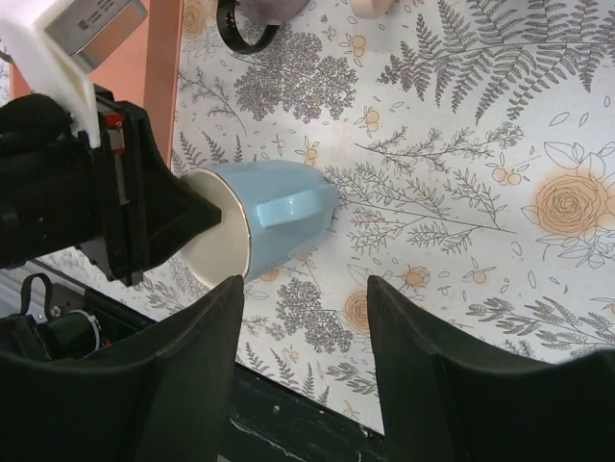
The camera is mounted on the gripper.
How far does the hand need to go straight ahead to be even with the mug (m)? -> 0.074
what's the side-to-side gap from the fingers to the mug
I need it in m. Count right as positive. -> -0.019
